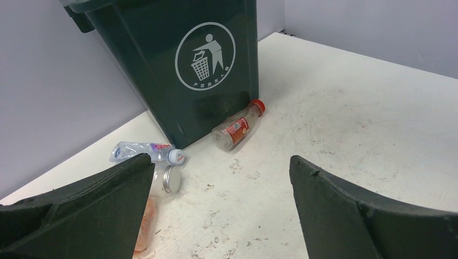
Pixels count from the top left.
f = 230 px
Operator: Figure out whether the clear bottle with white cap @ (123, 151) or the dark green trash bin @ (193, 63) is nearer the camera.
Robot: dark green trash bin
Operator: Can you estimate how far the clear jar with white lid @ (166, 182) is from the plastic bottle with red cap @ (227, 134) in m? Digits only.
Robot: 0.152
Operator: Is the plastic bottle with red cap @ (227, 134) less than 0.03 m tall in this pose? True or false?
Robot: False
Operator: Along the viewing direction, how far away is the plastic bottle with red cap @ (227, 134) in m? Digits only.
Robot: 0.484
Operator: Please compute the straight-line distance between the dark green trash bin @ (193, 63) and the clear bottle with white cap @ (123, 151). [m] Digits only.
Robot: 0.277
